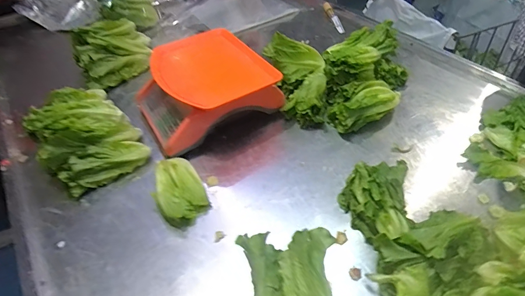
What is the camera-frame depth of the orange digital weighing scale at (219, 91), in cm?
80.4
